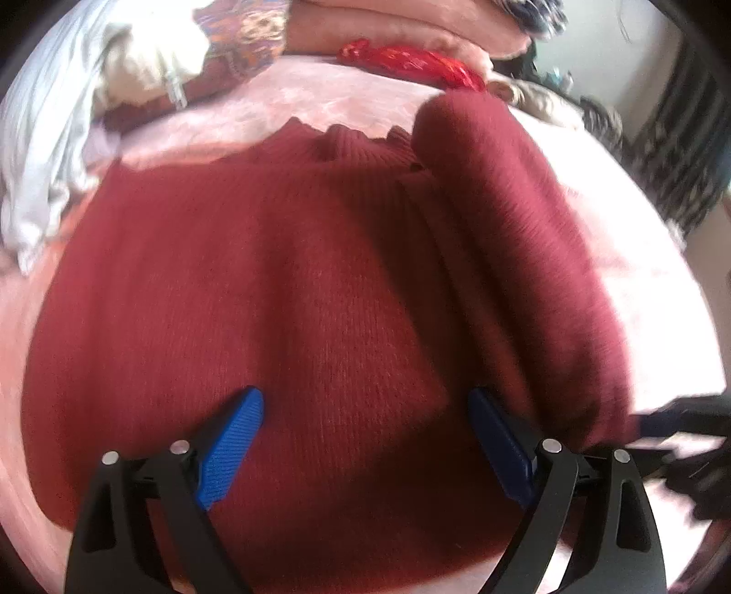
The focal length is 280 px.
<question>What's the distance from my viewpoint to the pink blanket at pixel (347, 100)? Tell me briefly.</question>
<answer>The pink blanket at pixel (347, 100) sits about 11.7 inches away.</answer>
<question>I'd like to know the distance between the thick raised roll at pixel (516, 237) and the dark red knit sweater at pixel (292, 283). Tell me briefly.</question>
<answer>Around 4.0 inches.</answer>
<question>In this picture, how far from the camera is the thick raised roll at pixel (516, 237)? Tell me briefly.</question>
<answer>The thick raised roll at pixel (516, 237) sits about 3.9 inches away.</answer>
<question>Give the depth of the dark red knit sweater at pixel (292, 283) relative to the camera. Tell me briefly.</question>
<answer>Approximately 5.0 inches.</answer>
<question>Please estimate how far the pink blanket at pixel (347, 100) lies from the spot at (226, 432). Tell me briefly.</question>
<answer>Around 15.4 inches, point to point.</answer>
